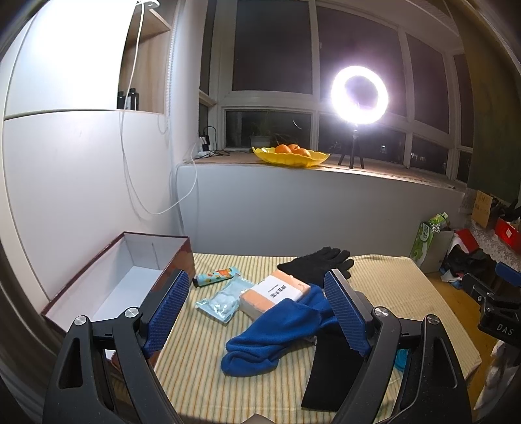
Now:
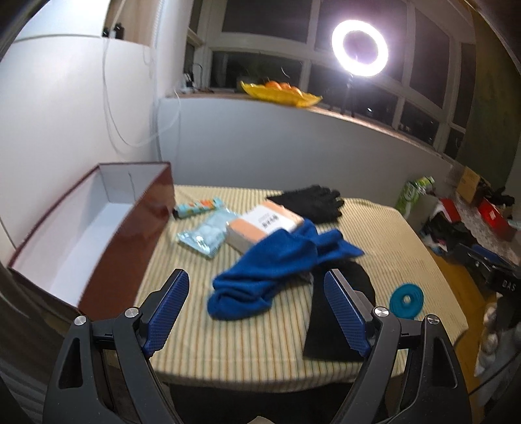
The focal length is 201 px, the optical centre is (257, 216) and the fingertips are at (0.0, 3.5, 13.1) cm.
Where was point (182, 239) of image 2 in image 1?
[201, 307]
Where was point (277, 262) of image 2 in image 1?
[283, 328]
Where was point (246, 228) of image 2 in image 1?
[257, 299]
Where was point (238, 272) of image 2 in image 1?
[248, 337]
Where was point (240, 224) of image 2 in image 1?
[251, 295]
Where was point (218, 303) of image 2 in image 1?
[230, 363]
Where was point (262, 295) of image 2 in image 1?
[269, 357]
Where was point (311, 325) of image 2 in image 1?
[311, 379]
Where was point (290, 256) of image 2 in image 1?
[294, 323]
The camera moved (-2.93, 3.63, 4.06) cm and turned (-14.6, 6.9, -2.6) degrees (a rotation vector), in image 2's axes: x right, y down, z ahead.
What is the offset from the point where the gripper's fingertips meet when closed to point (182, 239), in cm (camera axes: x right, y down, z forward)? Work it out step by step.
In image 1: (201, 307)
Lens distortion: too large to triangulate
Depth by eye ≈ 30.8 cm
Right of the camera ≈ -12.1 cm
Down from the camera ≈ 3.7 cm
Offset = (right, down, depth) − fingertips = (-12.1, 3.7, 30.8) − (0.0, 3.5, 13.1) = (-12.1, 0.2, 17.7) cm
Between the fingers? no
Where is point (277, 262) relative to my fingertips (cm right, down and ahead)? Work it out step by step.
In image 1: (283, 328)
Lens distortion: too large to triangulate
Depth by eye ≈ 26.8 cm
Right of the camera = (x − centre x) × depth / focal length = (277 − 257) × 26.8 / 201 = 2.7 cm
Down from the camera = (y − centre y) × depth / focal length = (262 − 216) × 26.8 / 201 = 6.1 cm
Offset = (right, down, depth) − fingertips = (2.7, 6.1, 26.8) − (0.0, 3.5, 13.1) = (2.7, 2.6, 13.7) cm
Between the fingers? no
